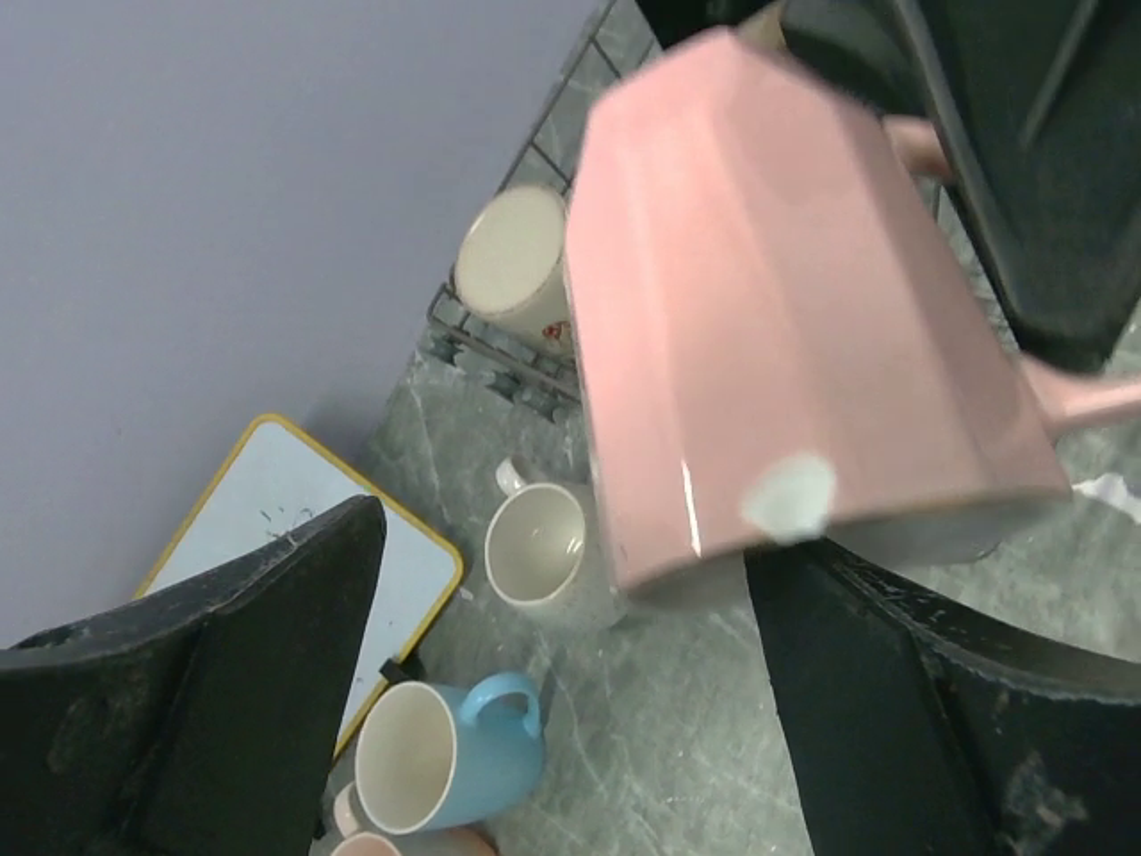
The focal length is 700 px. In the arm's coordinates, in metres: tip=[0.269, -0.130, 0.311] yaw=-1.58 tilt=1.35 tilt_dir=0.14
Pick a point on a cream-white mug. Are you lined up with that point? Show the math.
Cream-white mug: pixel (535, 544)
Going straight down, the gripper lands at: (889, 661)
Error right in the picture ~ -0.202 m
Error up in the picture ~ 0.085 m
Picture right, in the arm's axes = (cos(yaw), sin(yaw)) = (cos(-1.58), sin(-1.58)) = (-0.009, -1.000)
Picture up, in the arm's axes = (-sin(yaw), cos(yaw)) = (1.000, -0.009)
Move = error right * picture right + error up * picture up = -0.202 * (-0.009, -1.000) + 0.085 * (1.000, -0.009) = (0.087, 0.201) m
New position = tip + move = (0.269, -0.130) + (0.087, 0.201) = (0.356, 0.071) m
Distance to move = sqrt(0.087**2 + 0.201**2) = 0.219 m
Lined up (within 0.02 m)? 0.219 >= 0.02, so no
